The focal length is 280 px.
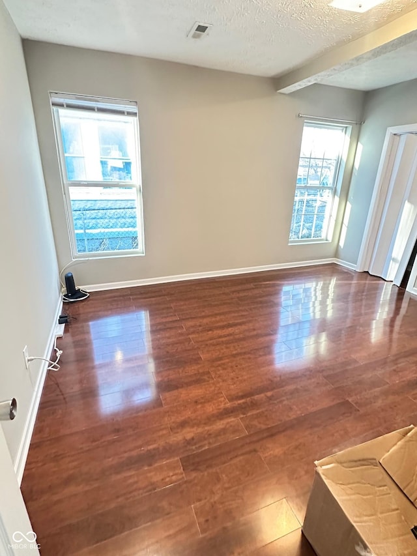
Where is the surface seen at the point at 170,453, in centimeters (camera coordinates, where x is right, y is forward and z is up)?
(-20, 149, -93)

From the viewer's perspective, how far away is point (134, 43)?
8.50ft

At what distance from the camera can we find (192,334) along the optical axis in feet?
8.50

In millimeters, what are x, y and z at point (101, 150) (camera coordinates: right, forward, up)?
(-1175, 3092, 1402)

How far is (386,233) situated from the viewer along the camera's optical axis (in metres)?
4.04

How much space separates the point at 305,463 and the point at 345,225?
3.98 metres

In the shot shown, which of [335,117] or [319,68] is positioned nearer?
[319,68]

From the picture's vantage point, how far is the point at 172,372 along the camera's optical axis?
6.85 feet

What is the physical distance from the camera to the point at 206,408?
5.85 ft

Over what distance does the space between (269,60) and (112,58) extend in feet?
5.24

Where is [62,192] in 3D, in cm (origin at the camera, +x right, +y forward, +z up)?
(-156, 300, 91)

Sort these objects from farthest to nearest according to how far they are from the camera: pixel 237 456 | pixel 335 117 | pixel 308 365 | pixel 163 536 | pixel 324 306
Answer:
1. pixel 335 117
2. pixel 324 306
3. pixel 308 365
4. pixel 237 456
5. pixel 163 536

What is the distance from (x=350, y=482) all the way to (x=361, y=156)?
4439mm

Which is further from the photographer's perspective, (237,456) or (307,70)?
(307,70)

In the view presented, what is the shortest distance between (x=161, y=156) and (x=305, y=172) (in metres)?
2.19

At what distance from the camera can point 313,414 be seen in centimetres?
175

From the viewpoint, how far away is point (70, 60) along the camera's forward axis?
2.67 m

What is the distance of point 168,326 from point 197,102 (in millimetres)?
2553

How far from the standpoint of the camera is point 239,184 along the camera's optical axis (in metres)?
3.75

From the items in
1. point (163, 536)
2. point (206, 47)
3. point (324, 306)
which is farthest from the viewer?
point (324, 306)

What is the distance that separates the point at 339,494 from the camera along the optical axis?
0.97 m

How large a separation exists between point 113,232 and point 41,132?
3.94 feet

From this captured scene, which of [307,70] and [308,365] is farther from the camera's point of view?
[307,70]
